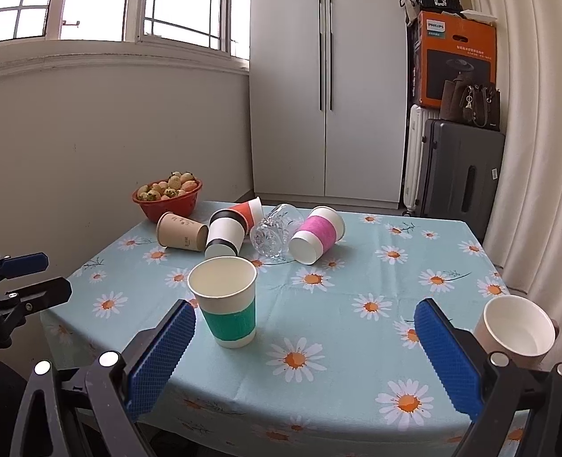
Q1. Tell me how far into the scene the red cup near column 246, row 209 sits, measured from the camera.
A1. 53.0 centimeters

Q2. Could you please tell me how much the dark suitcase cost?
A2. I can't tell from the photo how much the suitcase cost.

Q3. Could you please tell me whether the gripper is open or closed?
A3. It is open.

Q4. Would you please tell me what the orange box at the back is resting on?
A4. On top of the luggage.

